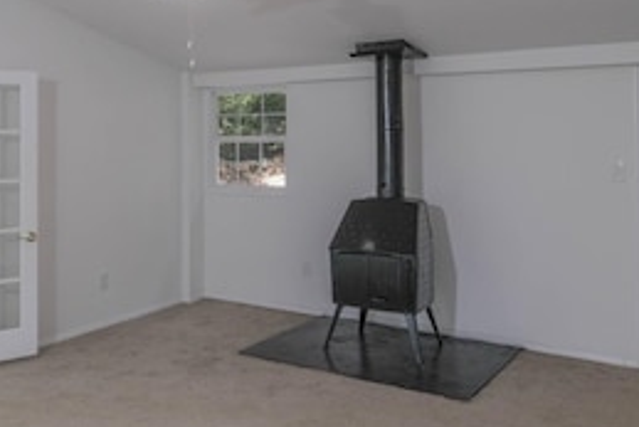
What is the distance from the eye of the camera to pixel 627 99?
509 cm

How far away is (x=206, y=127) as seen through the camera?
21.9 ft

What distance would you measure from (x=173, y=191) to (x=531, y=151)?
119 inches

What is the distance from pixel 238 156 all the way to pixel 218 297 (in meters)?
1.29

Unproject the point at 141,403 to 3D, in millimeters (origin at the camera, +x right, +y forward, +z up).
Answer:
(-1024, 4283, -1058)

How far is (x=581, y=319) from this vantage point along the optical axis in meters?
5.43

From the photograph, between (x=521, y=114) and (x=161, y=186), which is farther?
(x=161, y=186)

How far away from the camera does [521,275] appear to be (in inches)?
220

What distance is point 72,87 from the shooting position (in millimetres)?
5380

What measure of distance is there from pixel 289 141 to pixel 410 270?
6.03ft

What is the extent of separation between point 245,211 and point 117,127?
1404mm

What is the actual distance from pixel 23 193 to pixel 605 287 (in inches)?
155

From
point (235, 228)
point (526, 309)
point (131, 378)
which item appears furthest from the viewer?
point (235, 228)

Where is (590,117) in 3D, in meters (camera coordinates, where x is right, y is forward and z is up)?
(1.79, 5.22, 0.67)

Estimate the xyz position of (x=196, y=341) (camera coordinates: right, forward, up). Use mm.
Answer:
(-925, 5520, -917)

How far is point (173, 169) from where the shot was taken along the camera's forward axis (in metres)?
6.57

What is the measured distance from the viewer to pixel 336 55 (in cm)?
568

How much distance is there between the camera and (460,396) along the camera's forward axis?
4560 mm

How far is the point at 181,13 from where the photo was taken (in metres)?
5.04

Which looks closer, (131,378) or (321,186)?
(131,378)

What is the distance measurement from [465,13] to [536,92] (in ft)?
3.23

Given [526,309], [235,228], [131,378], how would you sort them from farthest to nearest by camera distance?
[235,228]
[526,309]
[131,378]
